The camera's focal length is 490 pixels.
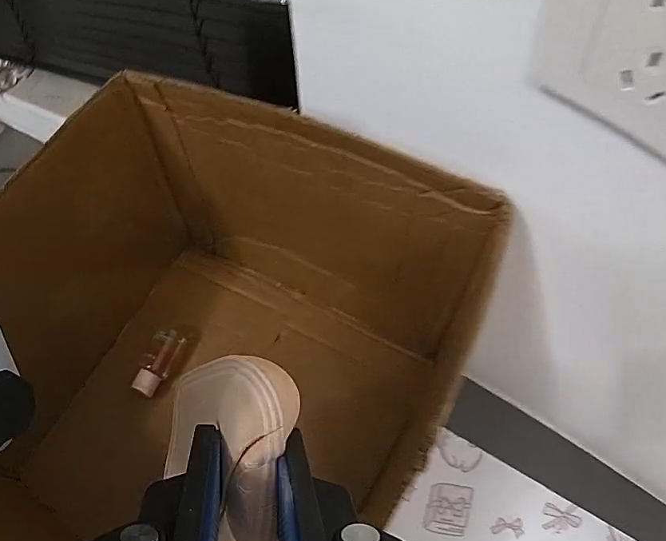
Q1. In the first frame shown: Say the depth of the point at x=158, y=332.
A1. About 14.8 in.

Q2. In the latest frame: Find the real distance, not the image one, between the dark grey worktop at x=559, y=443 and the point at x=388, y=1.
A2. Approximately 13.8 in.

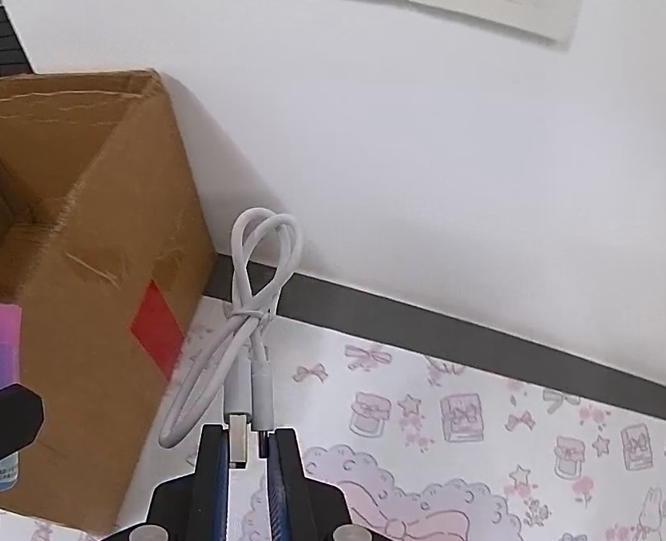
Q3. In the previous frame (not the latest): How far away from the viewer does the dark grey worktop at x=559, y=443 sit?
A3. That's 14.4 in.

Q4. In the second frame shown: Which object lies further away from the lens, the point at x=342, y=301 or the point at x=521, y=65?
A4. My answer is the point at x=342, y=301.

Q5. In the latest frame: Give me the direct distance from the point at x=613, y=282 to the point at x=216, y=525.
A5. roughly 13.5 in

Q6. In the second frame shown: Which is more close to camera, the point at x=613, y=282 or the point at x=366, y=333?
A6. The point at x=613, y=282 is the nearer one.

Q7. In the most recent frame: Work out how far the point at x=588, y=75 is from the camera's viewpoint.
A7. Its depth is about 8.5 in.

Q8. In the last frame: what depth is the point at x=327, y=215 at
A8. 14.7 in from the camera.

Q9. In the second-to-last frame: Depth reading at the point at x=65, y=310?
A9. Roughly 12.6 in from the viewpoint.

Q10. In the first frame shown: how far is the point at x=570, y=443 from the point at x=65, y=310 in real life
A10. About 16.5 in.

